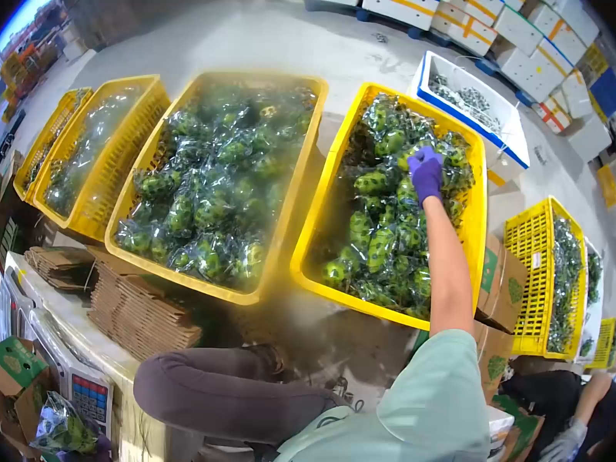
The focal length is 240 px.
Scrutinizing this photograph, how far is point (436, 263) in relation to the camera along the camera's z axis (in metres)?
0.329

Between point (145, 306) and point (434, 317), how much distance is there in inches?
22.08

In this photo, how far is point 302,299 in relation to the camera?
65.9 centimetres

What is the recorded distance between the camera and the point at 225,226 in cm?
49.8

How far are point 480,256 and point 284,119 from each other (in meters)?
0.610

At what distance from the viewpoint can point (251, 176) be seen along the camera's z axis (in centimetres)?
51.0

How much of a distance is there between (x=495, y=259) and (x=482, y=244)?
0.233m

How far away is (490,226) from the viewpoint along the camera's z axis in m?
1.147

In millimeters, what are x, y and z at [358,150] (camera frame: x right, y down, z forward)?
(149, -239, 666)

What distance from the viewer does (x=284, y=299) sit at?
0.645m

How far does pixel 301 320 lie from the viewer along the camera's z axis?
64.0 cm

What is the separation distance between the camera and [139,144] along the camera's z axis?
1.950ft

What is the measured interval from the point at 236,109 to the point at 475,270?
71.4 centimetres

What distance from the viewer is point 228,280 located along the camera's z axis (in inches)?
18.81

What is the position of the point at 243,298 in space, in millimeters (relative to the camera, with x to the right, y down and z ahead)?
(-111, 117, 388)

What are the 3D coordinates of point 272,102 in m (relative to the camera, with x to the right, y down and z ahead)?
(-0.099, -0.369, 0.605)

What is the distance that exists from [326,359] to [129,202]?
2.266 ft

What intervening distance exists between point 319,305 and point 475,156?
0.656 meters
